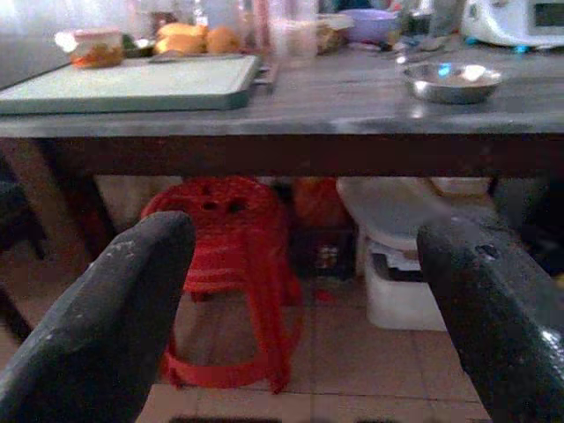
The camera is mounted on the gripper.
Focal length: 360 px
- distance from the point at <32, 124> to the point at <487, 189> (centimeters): 107.1
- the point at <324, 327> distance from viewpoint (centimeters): 102.3
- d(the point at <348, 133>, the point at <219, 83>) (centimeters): 21.2
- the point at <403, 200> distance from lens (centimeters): 103.0
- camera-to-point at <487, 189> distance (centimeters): 102.8
